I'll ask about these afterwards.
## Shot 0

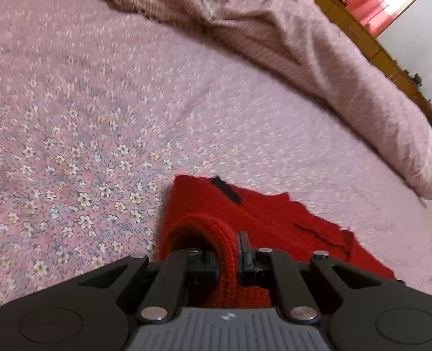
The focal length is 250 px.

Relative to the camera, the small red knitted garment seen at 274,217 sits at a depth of 0.29m.
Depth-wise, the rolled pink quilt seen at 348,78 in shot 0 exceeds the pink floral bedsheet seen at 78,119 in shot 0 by 0.28m.
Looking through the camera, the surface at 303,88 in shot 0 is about 0.56m away.
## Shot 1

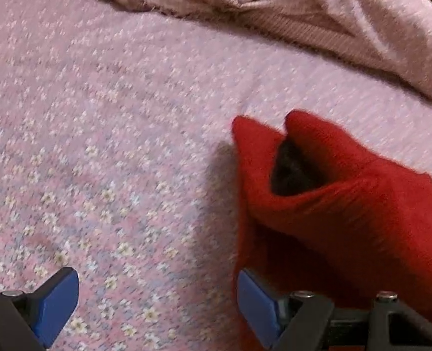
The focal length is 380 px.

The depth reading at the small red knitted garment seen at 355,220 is 0.19m.
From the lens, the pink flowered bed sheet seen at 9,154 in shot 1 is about 0.28m away.
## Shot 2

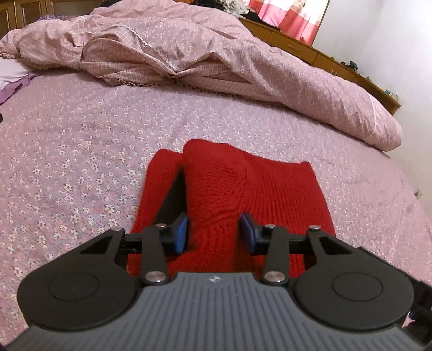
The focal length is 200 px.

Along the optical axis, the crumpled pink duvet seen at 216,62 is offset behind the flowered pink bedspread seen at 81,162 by 0.24m.
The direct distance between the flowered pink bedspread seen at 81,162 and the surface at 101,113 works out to 0.15m.
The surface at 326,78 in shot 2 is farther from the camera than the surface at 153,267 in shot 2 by 0.55m.
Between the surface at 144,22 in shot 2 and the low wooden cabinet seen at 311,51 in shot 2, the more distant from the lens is the low wooden cabinet seen at 311,51 in shot 2.
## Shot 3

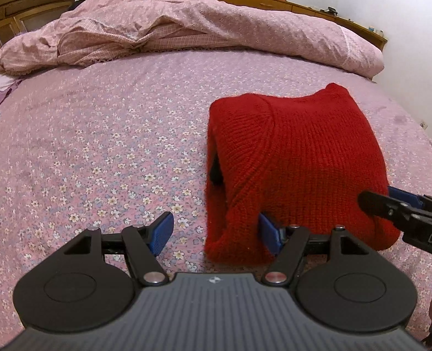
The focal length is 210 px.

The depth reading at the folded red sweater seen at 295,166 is 0.15m.
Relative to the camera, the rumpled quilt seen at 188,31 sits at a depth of 0.52m.
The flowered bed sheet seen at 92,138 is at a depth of 0.26m.
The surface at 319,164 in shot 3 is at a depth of 0.15m.
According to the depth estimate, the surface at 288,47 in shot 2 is 1.90m from the camera.
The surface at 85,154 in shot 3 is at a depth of 0.24m.
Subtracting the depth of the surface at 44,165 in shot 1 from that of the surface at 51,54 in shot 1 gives 0.13m.
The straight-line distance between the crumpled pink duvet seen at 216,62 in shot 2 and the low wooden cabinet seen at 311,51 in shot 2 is 2.10m.
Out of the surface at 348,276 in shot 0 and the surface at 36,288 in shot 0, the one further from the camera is the surface at 36,288 in shot 0.
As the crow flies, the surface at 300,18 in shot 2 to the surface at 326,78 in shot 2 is 2.06m.
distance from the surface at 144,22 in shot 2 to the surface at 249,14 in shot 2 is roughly 2.04m
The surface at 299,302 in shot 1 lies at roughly 0.10m from the camera.
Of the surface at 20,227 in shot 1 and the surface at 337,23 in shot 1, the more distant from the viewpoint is the surface at 337,23 in shot 1.
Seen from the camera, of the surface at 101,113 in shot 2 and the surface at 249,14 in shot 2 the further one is the surface at 249,14 in shot 2.
